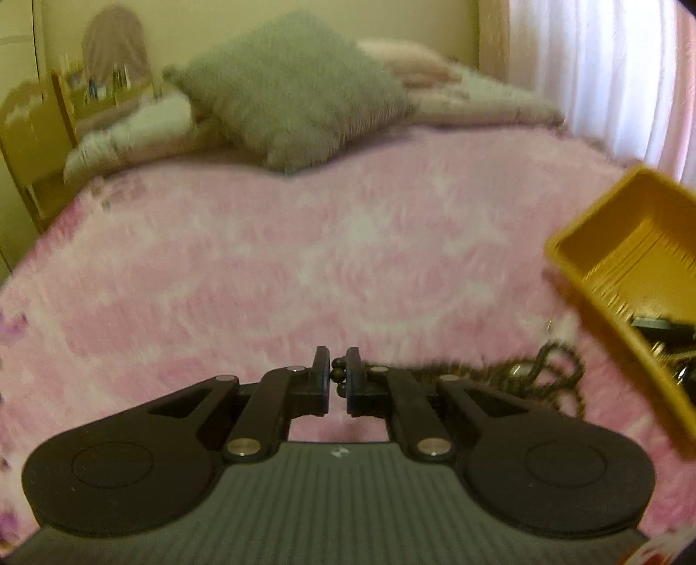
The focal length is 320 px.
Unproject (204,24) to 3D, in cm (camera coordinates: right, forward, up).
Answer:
(-78.5, 132.7, 144.6)

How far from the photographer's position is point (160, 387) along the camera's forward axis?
218 millimetres

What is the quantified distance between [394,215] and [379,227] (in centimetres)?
4.2

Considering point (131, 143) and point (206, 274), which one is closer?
point (206, 274)

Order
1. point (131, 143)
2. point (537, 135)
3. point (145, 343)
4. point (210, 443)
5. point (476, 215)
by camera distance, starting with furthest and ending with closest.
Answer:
1. point (537, 135)
2. point (131, 143)
3. point (476, 215)
4. point (145, 343)
5. point (210, 443)

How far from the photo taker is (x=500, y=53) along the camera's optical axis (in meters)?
1.530

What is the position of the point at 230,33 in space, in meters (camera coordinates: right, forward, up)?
(-0.642, 1.417, 1.404)

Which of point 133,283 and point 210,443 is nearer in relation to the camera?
point 210,443

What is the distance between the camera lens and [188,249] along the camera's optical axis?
0.379 metres

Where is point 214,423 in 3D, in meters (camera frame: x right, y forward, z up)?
(-0.032, 0.071, -0.037)

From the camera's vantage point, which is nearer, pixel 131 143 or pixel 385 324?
pixel 385 324

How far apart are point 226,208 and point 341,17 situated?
182.4 cm

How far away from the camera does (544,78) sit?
130.0 cm

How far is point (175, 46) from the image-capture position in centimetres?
135.3

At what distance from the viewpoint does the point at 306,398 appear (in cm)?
9.4

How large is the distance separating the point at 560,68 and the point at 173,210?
1900mm

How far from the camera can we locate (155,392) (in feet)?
0.700

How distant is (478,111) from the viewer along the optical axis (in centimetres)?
80.8

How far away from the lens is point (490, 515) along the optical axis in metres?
0.039

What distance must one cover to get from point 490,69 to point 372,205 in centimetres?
204.2

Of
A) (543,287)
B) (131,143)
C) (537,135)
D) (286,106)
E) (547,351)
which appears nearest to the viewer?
(547,351)

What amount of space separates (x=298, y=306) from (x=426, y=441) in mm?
242

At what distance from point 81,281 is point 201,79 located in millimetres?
461
